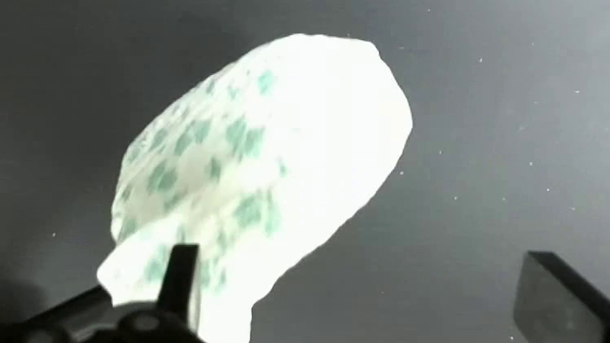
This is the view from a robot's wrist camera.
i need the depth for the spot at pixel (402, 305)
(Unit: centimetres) 49.5cm from the camera.
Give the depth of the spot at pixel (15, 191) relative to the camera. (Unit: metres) Depth: 0.463m.
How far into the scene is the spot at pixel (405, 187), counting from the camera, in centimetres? 45.8cm from the camera.
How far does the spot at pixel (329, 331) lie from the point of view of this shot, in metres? It's about 0.505m away.
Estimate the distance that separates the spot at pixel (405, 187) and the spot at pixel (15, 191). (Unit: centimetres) I get 30.8cm.
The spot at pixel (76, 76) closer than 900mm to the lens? yes
